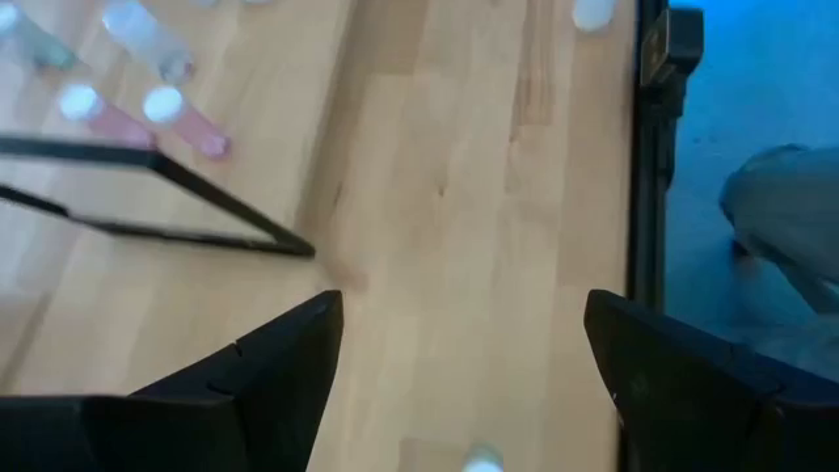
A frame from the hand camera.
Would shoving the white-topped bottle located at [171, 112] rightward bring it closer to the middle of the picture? Yes
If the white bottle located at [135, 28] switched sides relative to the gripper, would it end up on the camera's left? No
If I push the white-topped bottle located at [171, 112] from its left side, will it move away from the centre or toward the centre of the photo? Toward the centre
